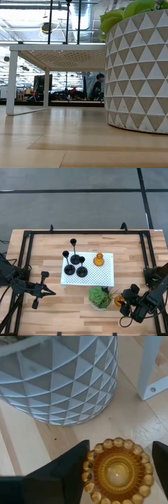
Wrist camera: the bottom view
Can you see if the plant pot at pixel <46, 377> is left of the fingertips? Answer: Yes.
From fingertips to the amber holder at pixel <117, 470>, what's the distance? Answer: Around 2.8 cm.
